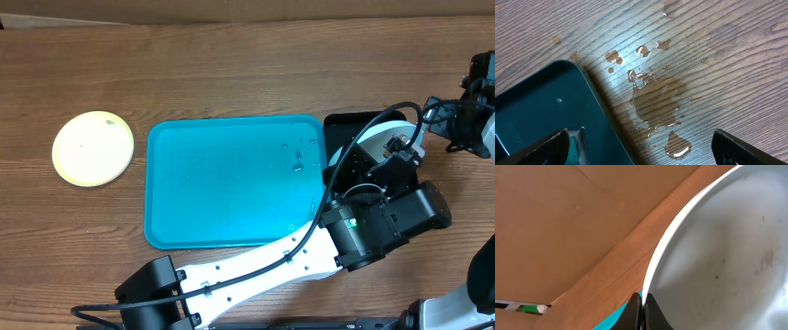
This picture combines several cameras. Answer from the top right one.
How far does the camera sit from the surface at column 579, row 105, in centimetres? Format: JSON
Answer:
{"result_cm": 21.1}
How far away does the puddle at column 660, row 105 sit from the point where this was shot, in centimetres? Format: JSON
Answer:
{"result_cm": 21.1}
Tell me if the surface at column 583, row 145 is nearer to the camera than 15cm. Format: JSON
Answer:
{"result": false}
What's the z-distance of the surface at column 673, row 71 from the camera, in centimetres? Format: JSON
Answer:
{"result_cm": 20.6}
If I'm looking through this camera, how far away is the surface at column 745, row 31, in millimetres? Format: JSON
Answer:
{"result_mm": 198}
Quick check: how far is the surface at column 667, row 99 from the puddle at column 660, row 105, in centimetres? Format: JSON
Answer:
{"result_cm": 1.3}
